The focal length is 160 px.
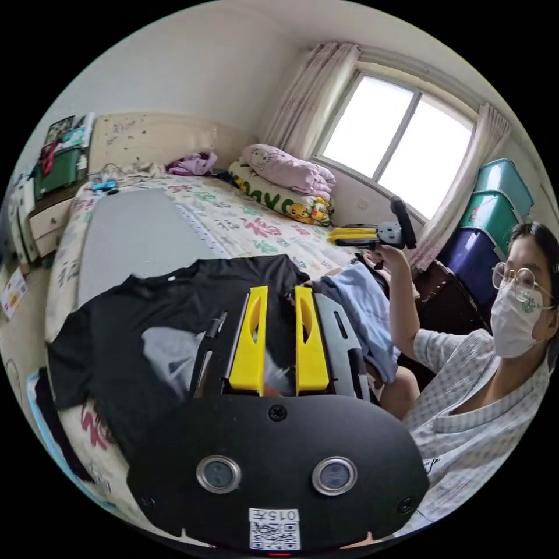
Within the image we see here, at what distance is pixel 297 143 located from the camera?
1.261 m

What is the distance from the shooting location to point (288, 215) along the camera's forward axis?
1.064m

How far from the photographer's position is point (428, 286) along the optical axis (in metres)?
0.868

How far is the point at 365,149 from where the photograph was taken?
1177 millimetres

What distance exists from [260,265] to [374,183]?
1424mm

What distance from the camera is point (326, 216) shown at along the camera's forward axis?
4.175 feet

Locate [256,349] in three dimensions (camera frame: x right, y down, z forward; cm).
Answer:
(-1.3, 3.1, 7.5)

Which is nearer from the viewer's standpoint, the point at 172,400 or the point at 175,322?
the point at 172,400

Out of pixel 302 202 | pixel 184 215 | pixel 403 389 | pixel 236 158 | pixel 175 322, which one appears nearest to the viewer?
pixel 175 322

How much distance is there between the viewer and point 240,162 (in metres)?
1.175

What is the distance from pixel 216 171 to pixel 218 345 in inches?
68.42

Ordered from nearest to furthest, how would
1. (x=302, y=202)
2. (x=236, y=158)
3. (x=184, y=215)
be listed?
(x=184, y=215), (x=302, y=202), (x=236, y=158)

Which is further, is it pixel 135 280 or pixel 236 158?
pixel 236 158

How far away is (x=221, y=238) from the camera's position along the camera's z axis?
0.572 m

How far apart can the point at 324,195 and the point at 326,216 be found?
188 mm

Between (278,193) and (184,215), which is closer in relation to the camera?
(184,215)

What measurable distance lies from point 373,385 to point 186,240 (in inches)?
27.95

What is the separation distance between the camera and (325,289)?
402mm

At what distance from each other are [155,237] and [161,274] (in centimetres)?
19.0

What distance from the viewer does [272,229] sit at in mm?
805

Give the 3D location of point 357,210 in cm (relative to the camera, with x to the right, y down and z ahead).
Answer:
(68.6, -68.9, 133.7)

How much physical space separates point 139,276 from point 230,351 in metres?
0.407

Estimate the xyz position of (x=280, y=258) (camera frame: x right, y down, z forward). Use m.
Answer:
(-0.008, -0.096, 0.583)
